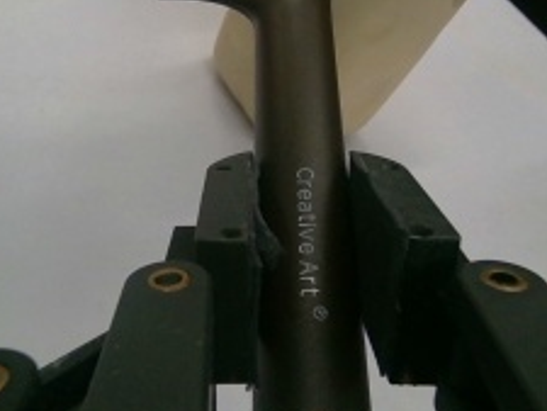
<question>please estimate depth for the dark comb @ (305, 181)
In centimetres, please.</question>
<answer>Roughly 9.4 cm.</answer>
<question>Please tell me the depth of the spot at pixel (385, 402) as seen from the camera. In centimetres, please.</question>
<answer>22.9 cm.</answer>
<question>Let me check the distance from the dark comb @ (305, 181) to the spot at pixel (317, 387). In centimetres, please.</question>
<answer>I'd say 3.5 cm.</answer>
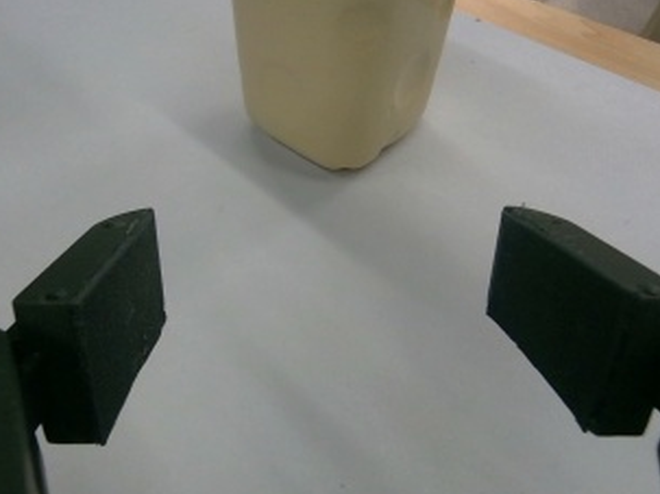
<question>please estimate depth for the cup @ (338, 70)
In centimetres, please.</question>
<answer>Roughly 19.4 cm.</answer>
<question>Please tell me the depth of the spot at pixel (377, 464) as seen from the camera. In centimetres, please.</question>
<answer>16.6 cm.</answer>
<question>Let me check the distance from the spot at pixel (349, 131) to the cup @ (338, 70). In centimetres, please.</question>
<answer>I'd say 3.3 cm.</answer>
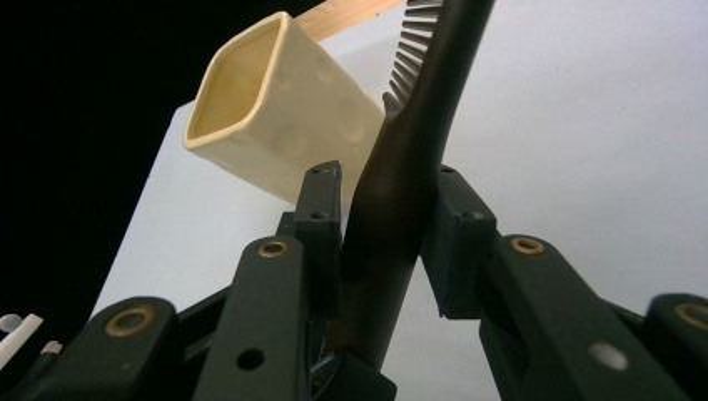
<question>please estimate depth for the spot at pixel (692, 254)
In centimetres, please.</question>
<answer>Roughly 14.6 cm.</answer>
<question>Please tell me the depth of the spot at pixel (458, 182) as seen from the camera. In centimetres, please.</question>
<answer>9.6 cm.</answer>
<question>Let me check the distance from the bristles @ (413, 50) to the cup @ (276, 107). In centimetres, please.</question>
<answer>I'd say 11.4 cm.</answer>
